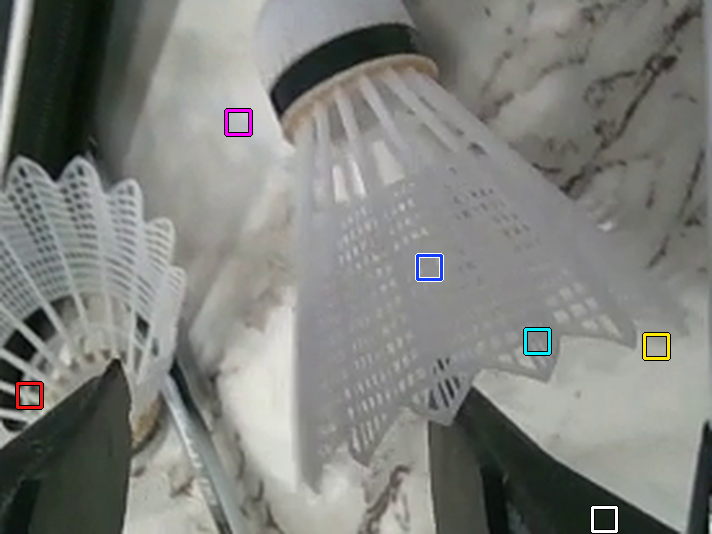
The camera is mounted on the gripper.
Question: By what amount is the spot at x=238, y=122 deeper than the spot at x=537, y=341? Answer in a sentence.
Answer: The spot at x=238, y=122 sits deeper in the scene than the spot at x=537, y=341, by 6.0 centimetres.

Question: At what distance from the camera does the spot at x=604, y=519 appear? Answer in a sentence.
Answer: Seen from the camera, the spot at x=604, y=519 lies at a depth of 9.3 centimetres.

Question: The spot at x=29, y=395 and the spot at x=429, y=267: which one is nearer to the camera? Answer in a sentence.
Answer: Between the spot at x=429, y=267 and the spot at x=29, y=395, the nearer to the camera turns out to be the spot at x=429, y=267.

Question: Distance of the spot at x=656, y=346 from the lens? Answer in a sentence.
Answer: The distance between the lens and the spot at x=656, y=346 is 16.9 centimetres.

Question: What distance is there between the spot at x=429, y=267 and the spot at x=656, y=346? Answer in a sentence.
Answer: Between the spot at x=429, y=267 and the spot at x=656, y=346, the distance is 4.7 centimetres.

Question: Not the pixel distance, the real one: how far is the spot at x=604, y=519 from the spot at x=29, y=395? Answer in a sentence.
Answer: The actual distance between the spot at x=604, y=519 and the spot at x=29, y=395 is close to 14.7 centimetres.

